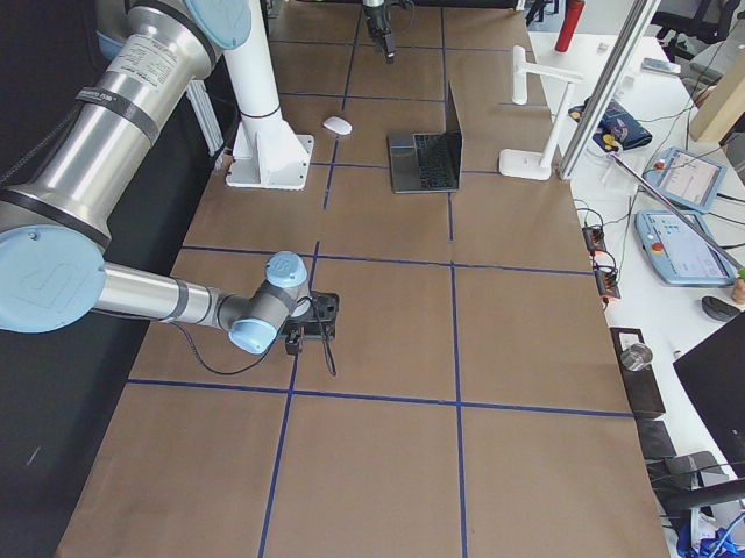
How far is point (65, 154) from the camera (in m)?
0.48
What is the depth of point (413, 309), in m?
1.15
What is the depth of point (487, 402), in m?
1.01
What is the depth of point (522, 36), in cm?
200.5
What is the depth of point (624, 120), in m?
1.74
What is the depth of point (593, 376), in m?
1.05
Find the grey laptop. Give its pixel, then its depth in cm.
(432, 161), 149.3 cm
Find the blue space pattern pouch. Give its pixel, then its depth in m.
(617, 129), 1.719 m
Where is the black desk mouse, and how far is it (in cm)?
(715, 308), 124.9 cm
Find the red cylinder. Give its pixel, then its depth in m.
(572, 18), 2.004 m
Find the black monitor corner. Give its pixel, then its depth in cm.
(712, 372), 90.0 cm
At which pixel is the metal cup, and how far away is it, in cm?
(638, 356), 109.2 cm
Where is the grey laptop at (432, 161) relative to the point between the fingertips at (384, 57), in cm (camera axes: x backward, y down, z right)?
-10.2, 30.9, 16.9
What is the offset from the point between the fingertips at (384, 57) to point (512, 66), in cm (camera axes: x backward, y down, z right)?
17.8, 11.6, 35.6
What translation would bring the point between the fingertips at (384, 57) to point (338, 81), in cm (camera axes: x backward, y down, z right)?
-38.9, -9.4, -18.1
